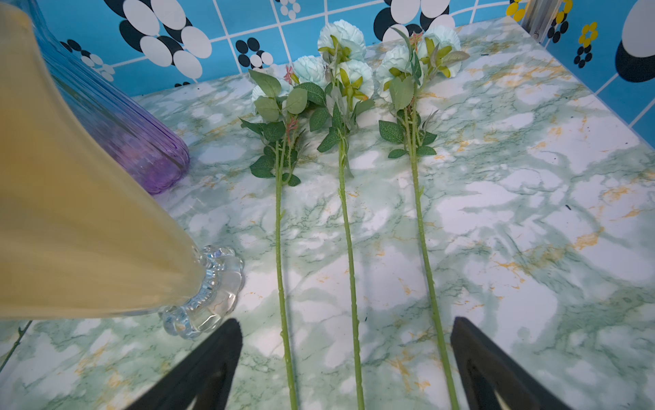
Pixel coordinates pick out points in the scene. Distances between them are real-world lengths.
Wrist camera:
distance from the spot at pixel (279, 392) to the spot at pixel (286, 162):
248 mm
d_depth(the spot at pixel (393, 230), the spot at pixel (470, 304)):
51 mm
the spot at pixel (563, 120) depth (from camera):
310 mm
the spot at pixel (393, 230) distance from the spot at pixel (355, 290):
76 mm
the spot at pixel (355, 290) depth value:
227 mm
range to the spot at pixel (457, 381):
180 mm
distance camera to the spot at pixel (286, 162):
333 mm
